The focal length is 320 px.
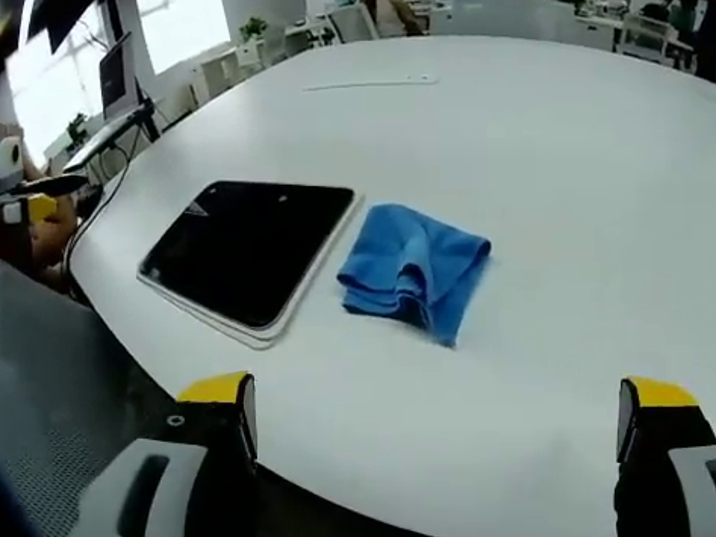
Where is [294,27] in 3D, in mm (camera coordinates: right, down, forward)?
(-938, -2873, 3039)

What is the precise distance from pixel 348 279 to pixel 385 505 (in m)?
0.144

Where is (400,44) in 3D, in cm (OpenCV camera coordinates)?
(10.4, -70.0, 81.4)

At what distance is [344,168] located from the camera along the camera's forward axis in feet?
1.078

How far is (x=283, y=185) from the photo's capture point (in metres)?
0.327

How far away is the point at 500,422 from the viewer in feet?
0.460

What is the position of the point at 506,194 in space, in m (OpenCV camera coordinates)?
(0.129, -0.064, 0.251)

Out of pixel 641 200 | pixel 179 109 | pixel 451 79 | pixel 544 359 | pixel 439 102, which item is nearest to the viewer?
pixel 544 359

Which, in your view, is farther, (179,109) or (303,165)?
(179,109)

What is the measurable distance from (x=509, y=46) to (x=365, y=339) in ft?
2.983

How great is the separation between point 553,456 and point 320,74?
0.824 meters

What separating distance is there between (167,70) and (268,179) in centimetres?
450.6

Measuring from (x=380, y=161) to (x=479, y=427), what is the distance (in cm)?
27.2

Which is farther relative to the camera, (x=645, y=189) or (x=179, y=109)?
(x=179, y=109)

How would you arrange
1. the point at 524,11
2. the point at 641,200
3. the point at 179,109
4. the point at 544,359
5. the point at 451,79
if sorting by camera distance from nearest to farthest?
the point at 544,359 < the point at 641,200 < the point at 451,79 < the point at 524,11 < the point at 179,109

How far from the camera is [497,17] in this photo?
0.791 m

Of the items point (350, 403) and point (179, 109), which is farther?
point (179, 109)

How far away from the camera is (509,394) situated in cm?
14.9

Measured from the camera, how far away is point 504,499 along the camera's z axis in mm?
113

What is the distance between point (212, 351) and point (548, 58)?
2.845ft

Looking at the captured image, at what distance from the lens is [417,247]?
0.652 ft

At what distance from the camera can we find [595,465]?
0.106 m

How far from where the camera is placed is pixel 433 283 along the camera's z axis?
0.204 metres
